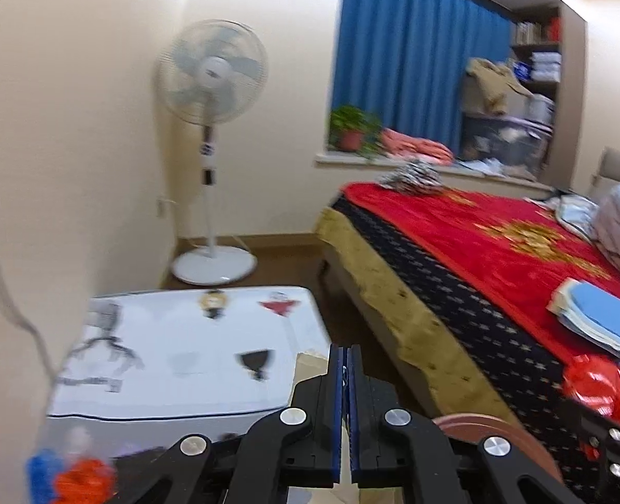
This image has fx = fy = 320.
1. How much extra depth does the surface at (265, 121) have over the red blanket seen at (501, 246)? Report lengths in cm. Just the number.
84.4
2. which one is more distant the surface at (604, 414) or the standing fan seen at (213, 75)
standing fan seen at (213, 75)
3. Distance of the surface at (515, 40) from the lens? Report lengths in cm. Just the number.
205.3
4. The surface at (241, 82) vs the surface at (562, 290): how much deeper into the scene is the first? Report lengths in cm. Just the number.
76.1
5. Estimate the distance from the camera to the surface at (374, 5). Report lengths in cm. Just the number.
182.1
